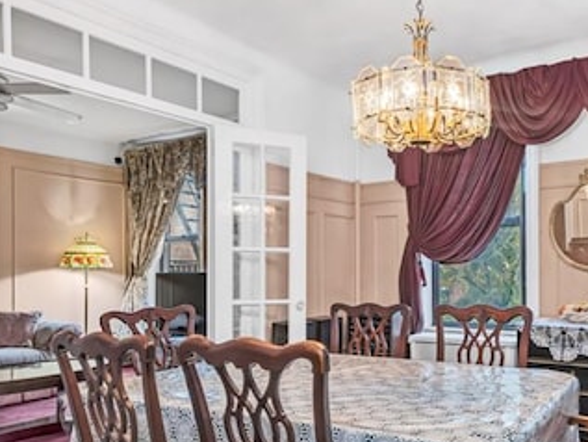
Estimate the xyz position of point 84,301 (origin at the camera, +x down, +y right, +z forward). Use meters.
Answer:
(0.93, -2.25, 6.75)

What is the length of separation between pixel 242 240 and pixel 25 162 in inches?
134

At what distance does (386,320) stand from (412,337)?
142cm

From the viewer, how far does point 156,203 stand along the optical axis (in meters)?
6.95

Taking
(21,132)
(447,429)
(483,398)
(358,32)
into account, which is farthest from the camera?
(21,132)

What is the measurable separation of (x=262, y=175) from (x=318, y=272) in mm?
1109

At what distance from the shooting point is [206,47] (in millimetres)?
4113

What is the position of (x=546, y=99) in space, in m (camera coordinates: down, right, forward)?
(-0.87, 1.81, 3.91)

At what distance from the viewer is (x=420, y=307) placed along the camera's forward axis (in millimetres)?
4587

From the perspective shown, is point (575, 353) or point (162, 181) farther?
point (162, 181)

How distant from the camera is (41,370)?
187 inches

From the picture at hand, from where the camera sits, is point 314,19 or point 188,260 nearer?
point 314,19

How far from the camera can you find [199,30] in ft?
13.4

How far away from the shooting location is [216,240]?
396 centimetres

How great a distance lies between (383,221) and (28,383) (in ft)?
9.74

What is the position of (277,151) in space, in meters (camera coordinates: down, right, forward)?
(-0.48, -0.09, 4.24)

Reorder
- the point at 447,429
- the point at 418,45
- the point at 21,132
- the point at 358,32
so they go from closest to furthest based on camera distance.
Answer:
the point at 447,429
the point at 418,45
the point at 358,32
the point at 21,132

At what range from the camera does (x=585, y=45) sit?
3.85 meters

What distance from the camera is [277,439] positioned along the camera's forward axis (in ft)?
4.82

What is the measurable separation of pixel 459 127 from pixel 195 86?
7.26 ft

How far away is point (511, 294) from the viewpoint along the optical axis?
4232 millimetres

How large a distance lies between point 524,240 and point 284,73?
7.54 ft

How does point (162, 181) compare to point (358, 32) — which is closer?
point (358, 32)
